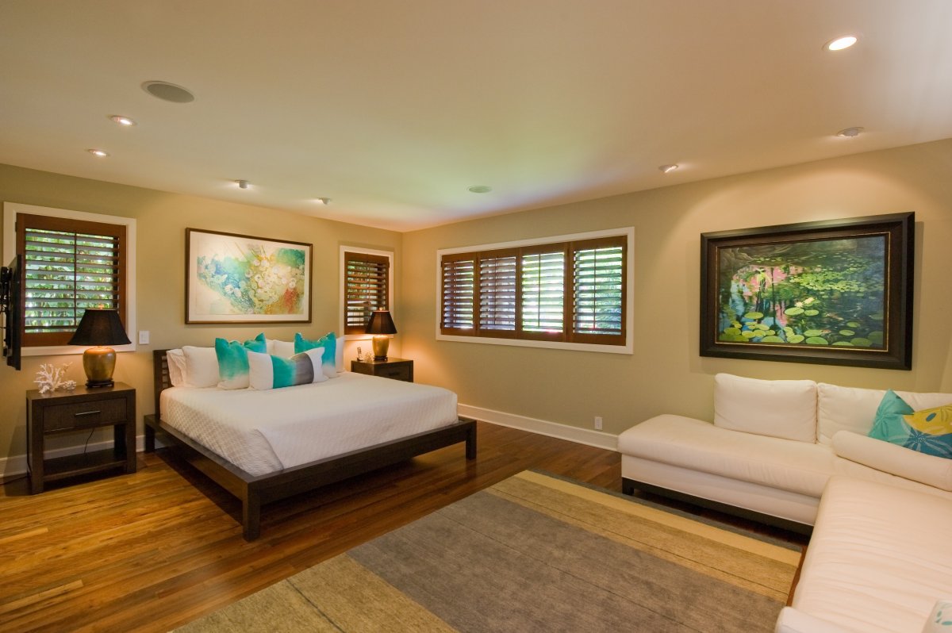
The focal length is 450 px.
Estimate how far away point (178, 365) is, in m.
4.188
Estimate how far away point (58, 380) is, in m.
3.654
